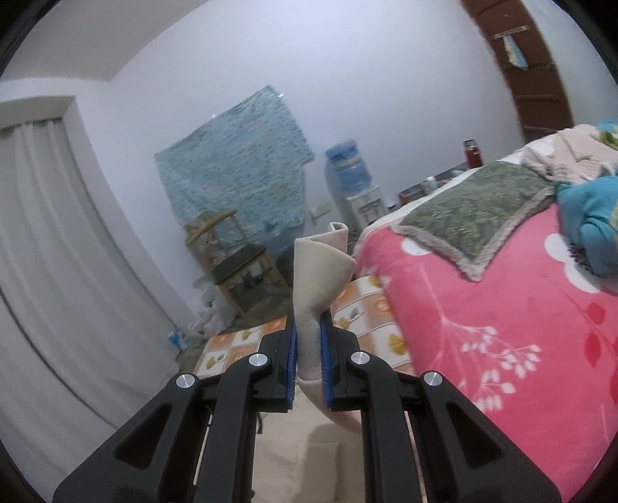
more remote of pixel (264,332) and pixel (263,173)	pixel (263,173)
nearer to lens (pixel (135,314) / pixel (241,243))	pixel (135,314)
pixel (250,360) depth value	0.07 meters
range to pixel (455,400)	0.05 meters
